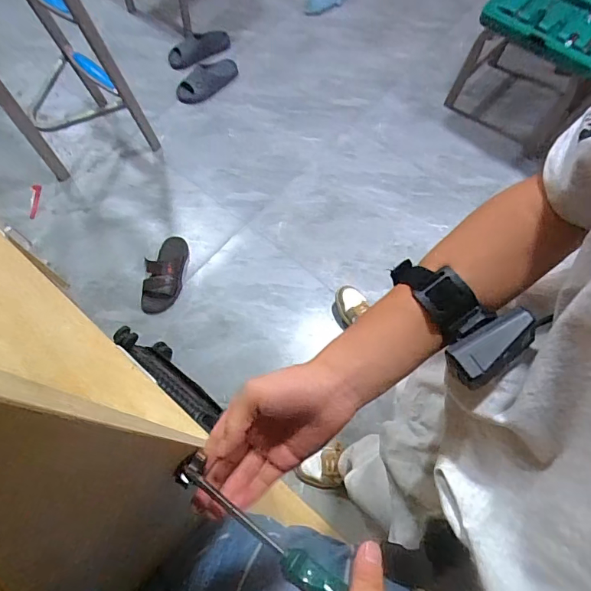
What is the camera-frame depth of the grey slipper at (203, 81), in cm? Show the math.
Edges: (178, 99), (232, 60)
Physical size across the view ≈ 26.6 cm
Apparent size = sqrt((232 - 178)^2 + (99 - 60)^2) = 67 px
Focal length ≈ 430 px
Depth = focal length * physical size / apparent size = 430 * 26.6 / 67 = 170.7 cm
